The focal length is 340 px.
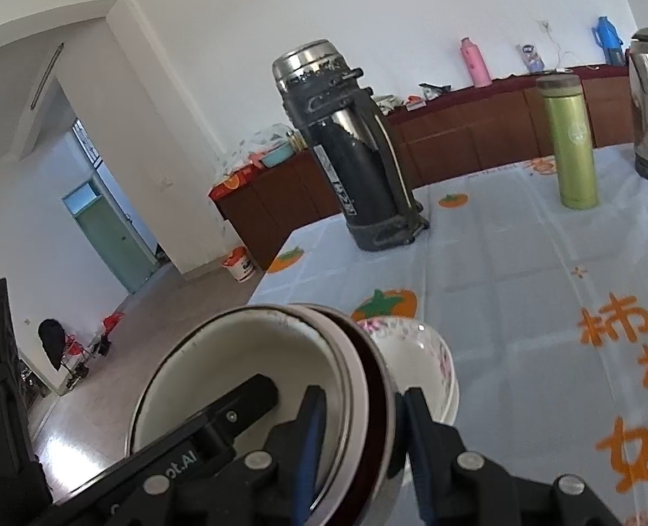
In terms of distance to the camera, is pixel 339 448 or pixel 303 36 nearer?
pixel 339 448

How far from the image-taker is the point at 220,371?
0.504 feet

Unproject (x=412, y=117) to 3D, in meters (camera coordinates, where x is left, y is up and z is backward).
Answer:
(-0.522, 0.927, -1.944)

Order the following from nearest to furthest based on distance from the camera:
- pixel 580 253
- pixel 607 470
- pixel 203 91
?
pixel 607 470, pixel 580 253, pixel 203 91

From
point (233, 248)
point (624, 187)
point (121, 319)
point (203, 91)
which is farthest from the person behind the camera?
point (121, 319)

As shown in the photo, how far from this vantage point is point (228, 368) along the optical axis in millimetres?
154

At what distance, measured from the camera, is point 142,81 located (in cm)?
265.4

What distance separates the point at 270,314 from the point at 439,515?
10.5 cm

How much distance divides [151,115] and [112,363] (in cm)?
278.4

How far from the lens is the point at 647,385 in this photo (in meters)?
0.158

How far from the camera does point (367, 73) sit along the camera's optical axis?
7.251 ft

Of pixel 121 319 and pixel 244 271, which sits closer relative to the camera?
pixel 244 271

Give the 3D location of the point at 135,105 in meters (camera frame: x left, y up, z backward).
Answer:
(1.960, 1.682, -2.850)

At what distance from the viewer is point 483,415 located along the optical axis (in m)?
0.228

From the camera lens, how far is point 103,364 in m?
3.604

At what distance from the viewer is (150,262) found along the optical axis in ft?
19.258

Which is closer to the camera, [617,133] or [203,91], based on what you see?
[617,133]

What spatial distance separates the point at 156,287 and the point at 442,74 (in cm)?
472.3

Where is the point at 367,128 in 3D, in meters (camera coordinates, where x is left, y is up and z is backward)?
(-0.054, 0.185, -0.434)

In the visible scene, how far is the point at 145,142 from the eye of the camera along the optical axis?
10.106 feet

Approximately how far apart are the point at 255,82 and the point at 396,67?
1.130 m

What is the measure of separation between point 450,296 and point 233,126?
9.496 ft

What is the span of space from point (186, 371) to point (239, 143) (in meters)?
2.826
